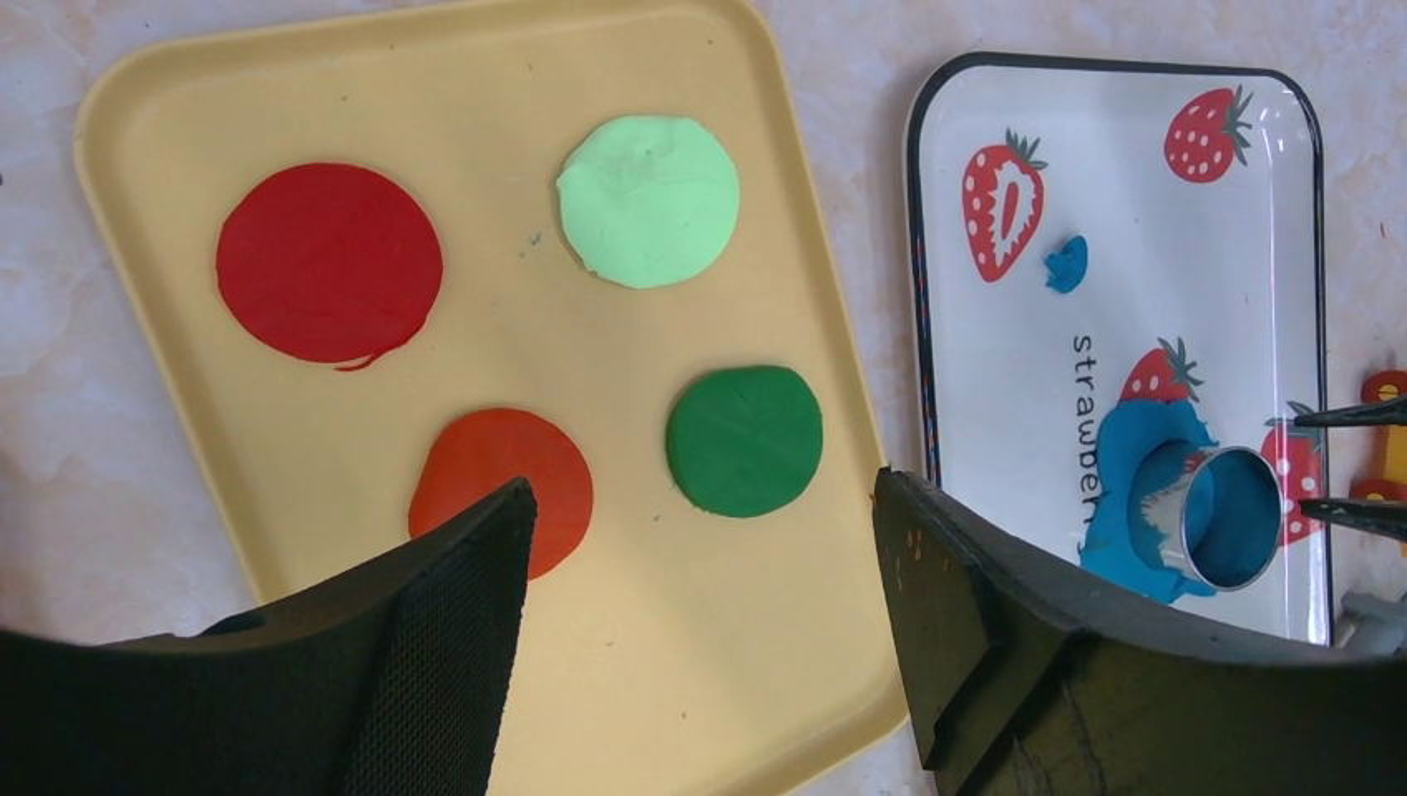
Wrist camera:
How much is the width of the dough seen at x=647, y=183?
a) 13.4 centimetres
b) 6.6 centimetres
c) 27.3 centimetres
Answer: b
How far away does the yellow tray sit from the point where this was shot?
a) 59.2 centimetres
b) 40.6 centimetres
c) 27.9 centimetres
Answer: c
